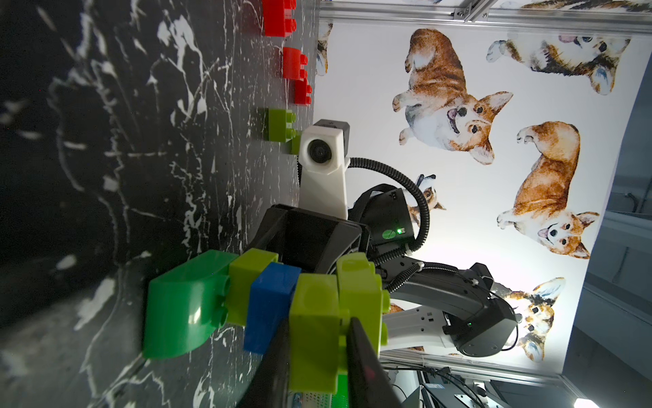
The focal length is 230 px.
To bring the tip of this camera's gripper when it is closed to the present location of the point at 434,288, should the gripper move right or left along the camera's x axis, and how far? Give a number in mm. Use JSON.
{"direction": "right", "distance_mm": 182}

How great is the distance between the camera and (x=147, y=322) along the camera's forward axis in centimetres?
9.5

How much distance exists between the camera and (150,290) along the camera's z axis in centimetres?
9.4

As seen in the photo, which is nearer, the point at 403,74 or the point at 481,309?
the point at 481,309

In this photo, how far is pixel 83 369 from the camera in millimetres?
72

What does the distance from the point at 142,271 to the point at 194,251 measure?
3.5cm

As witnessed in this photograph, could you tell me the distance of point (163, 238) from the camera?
0.10 meters

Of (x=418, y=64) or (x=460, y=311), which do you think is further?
(x=418, y=64)

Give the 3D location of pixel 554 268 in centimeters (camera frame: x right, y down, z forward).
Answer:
(78.2, 21.2, 75.3)

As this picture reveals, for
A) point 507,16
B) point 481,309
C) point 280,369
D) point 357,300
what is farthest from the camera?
point 507,16

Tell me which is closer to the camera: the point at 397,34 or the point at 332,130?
the point at 332,130

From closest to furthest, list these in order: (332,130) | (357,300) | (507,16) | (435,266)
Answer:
(357,300)
(332,130)
(435,266)
(507,16)

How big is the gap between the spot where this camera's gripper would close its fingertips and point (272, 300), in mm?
23

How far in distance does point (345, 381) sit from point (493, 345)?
26.0 centimetres

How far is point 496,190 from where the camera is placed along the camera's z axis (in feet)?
2.39

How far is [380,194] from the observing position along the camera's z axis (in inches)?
11.34

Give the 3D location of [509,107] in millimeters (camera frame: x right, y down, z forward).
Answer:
(578, -260, 687)

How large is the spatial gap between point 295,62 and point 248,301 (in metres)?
0.27

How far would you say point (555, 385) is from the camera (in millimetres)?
780

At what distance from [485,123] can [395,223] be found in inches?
26.08

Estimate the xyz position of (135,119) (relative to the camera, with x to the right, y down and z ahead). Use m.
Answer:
(-0.066, -0.027, 0.082)

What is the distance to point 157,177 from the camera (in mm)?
95

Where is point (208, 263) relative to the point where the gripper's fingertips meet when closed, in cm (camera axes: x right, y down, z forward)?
(-5.6, -2.0, 2.1)

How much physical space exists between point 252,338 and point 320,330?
4.4 cm

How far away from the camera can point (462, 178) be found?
731 millimetres

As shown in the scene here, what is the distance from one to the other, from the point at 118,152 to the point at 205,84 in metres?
0.06

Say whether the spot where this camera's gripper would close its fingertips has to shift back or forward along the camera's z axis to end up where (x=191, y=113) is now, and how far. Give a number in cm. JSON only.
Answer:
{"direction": "forward", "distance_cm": 1.8}
